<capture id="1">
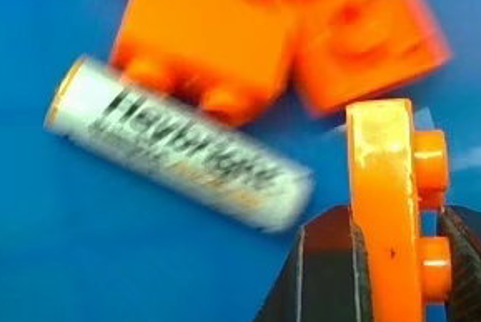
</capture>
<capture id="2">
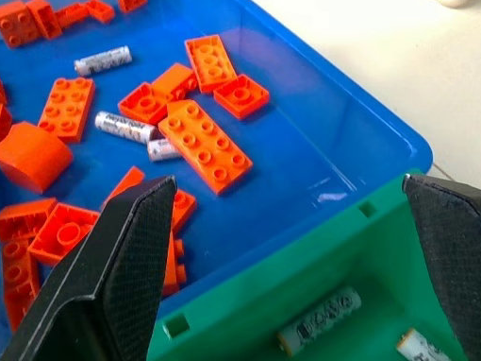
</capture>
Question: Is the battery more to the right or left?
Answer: right

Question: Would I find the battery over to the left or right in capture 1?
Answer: left

